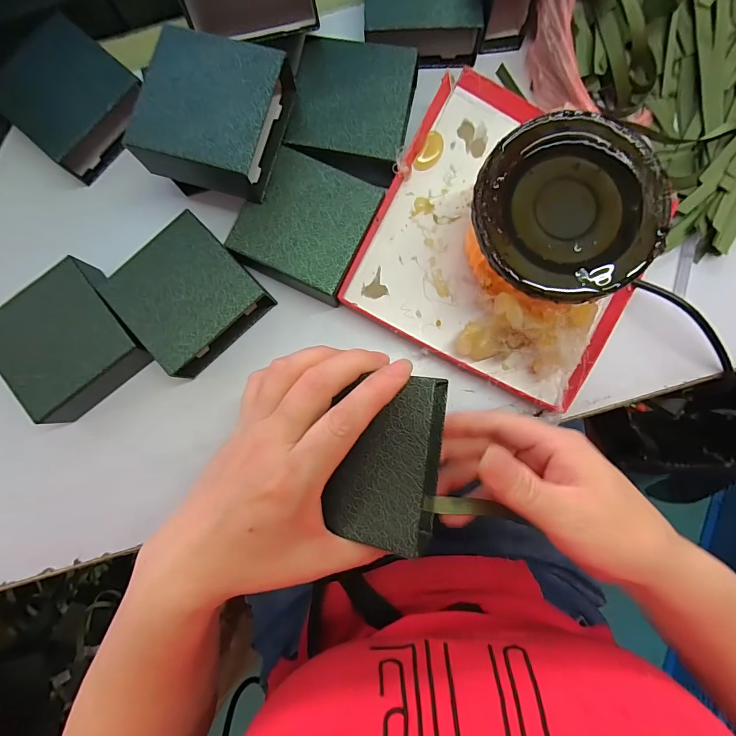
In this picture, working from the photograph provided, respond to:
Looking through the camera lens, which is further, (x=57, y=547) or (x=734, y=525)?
(x=734, y=525)

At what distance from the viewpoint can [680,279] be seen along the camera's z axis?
0.313 metres

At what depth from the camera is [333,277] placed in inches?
11.36

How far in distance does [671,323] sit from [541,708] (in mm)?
282

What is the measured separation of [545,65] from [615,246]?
17.9cm

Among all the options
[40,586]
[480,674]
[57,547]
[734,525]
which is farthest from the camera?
[734,525]

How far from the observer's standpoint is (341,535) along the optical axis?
0.214 meters

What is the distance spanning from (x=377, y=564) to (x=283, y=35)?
45.3 centimetres

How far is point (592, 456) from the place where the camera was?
216 mm

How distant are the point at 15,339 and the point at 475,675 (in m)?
0.379

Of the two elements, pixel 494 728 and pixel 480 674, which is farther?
pixel 480 674

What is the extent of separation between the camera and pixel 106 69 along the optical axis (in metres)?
0.307

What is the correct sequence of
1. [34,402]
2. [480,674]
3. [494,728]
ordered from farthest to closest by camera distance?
[34,402]
[480,674]
[494,728]

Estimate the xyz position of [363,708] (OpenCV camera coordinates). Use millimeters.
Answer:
(-2, 171, 196)

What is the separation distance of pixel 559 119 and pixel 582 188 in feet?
0.146

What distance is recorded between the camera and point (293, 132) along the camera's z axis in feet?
0.982

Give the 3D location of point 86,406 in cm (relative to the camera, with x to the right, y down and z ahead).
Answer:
(-22.1, 3.0, 30.8)

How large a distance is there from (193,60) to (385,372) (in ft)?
0.846

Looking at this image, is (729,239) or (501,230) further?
(729,239)

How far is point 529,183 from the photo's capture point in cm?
24.7

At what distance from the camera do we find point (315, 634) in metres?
0.351

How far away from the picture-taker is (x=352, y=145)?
11.66 inches

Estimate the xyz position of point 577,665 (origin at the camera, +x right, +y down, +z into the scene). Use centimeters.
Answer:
(11.3, 16.0, 21.1)
